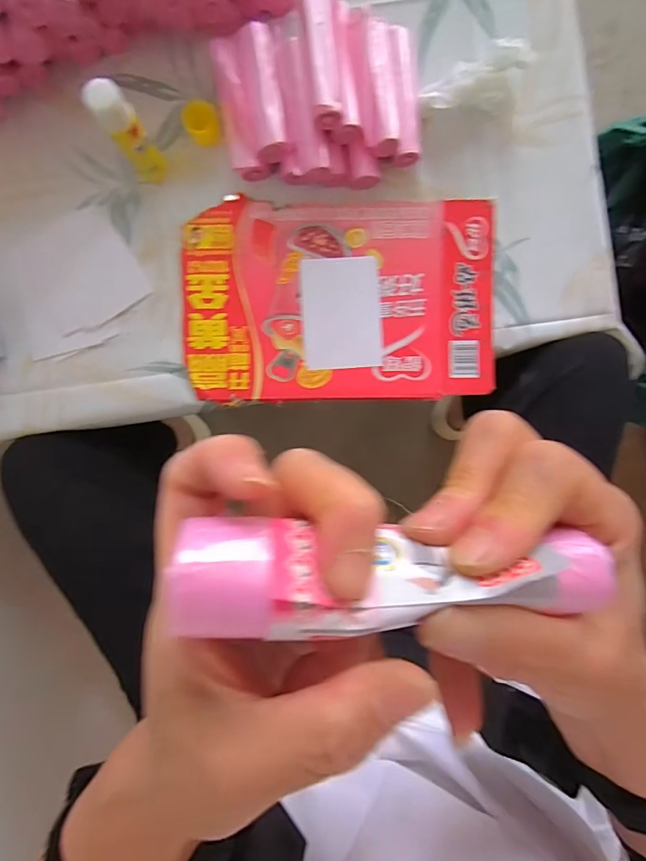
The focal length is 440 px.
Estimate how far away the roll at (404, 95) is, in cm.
43.1
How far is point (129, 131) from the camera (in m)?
0.38
